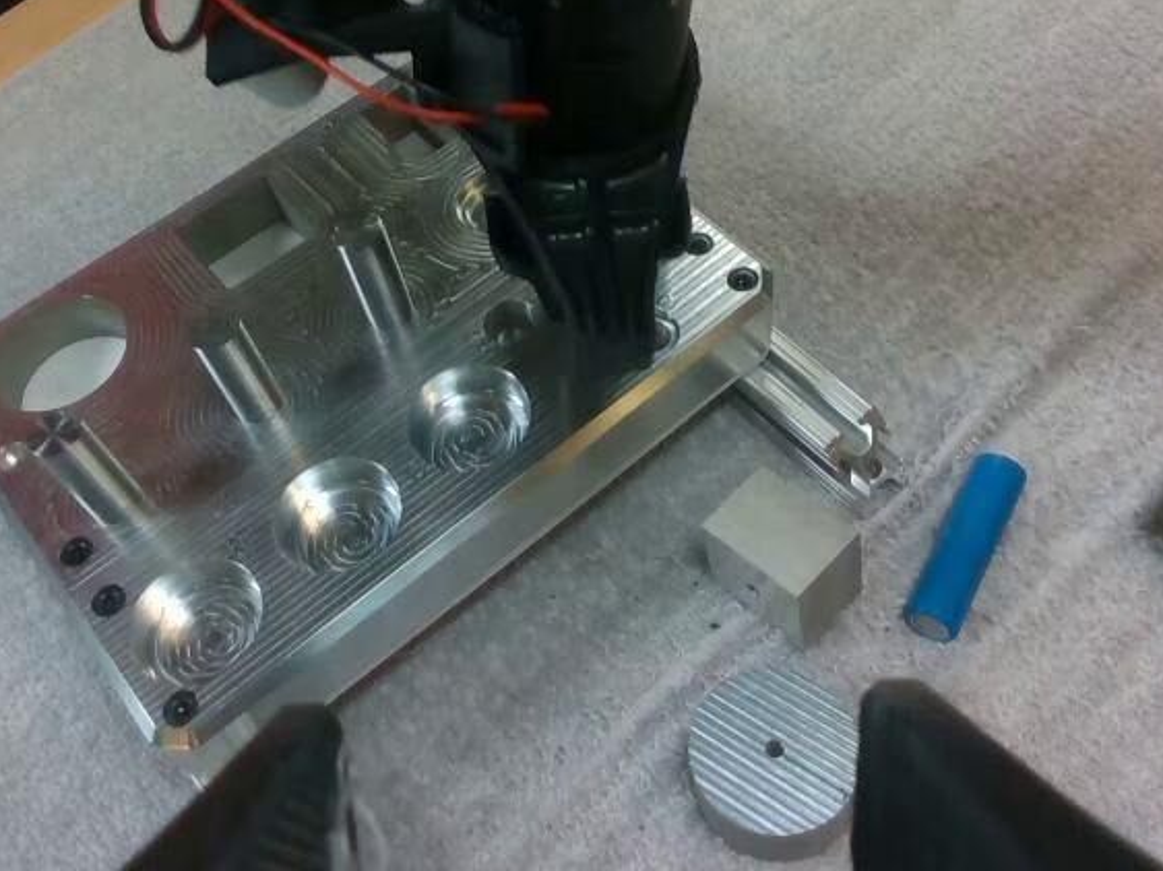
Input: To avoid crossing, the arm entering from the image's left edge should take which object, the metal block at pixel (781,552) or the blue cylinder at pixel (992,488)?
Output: the metal block
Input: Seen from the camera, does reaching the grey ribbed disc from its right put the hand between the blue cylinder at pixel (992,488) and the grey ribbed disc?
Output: yes
